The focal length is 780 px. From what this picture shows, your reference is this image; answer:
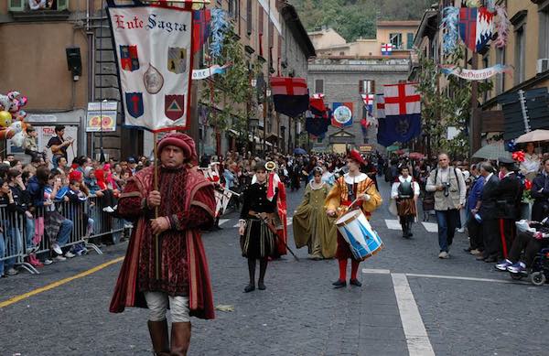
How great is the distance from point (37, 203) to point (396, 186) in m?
8.81

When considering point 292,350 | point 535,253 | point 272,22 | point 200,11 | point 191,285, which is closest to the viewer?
point 191,285

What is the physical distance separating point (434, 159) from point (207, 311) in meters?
32.8

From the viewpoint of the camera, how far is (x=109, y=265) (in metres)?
11.6

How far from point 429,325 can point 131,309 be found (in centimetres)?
303

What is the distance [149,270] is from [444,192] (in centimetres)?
904

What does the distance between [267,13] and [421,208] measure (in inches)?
1010

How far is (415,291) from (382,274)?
4.95 feet

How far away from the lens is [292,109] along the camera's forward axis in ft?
116

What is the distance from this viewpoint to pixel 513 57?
2530cm

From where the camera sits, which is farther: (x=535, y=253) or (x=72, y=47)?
(x=72, y=47)

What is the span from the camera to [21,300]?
8.60m

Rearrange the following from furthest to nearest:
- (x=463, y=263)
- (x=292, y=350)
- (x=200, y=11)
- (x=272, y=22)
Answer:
1. (x=272, y=22)
2. (x=200, y=11)
3. (x=463, y=263)
4. (x=292, y=350)

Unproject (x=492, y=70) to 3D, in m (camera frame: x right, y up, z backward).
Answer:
(5.15, 2.55, -18.34)

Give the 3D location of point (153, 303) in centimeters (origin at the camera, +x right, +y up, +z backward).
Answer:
(-82, -85, -525)

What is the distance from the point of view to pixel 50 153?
20.2 meters

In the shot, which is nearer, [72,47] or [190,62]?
[190,62]

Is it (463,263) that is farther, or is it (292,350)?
(463,263)

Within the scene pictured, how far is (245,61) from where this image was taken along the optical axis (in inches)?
1439

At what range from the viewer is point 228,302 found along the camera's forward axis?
862 cm

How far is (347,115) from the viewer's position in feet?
193

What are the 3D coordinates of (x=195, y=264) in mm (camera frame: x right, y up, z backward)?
(-527, -579, -5176)

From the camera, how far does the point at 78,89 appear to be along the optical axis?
24.8 m
